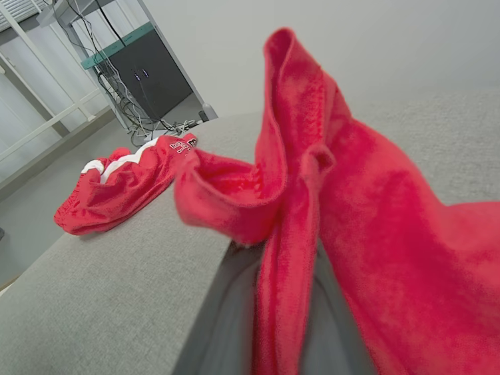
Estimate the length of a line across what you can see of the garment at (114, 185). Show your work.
Real size ≈ 21.5 cm
Edge pixels: (56, 224), (192, 135)
Apparent size = sqrt((192 - 56)^2 + (224 - 135)^2) = 163 px
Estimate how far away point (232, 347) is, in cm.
6.0
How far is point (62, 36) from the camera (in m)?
2.61
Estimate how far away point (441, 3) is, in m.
0.50
